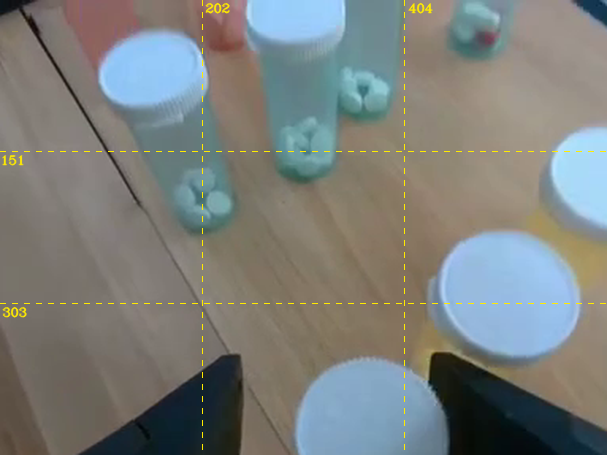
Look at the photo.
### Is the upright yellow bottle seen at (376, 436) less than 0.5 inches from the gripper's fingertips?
no

